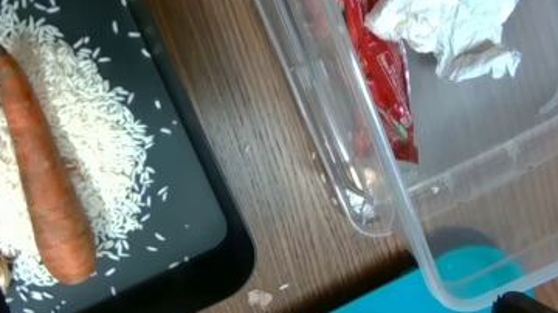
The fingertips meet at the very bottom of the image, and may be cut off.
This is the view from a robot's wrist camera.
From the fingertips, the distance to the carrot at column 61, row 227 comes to 18.7 cm.
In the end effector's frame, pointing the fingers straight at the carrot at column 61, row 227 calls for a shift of 9.6 cm to the left and 8.3 cm down.
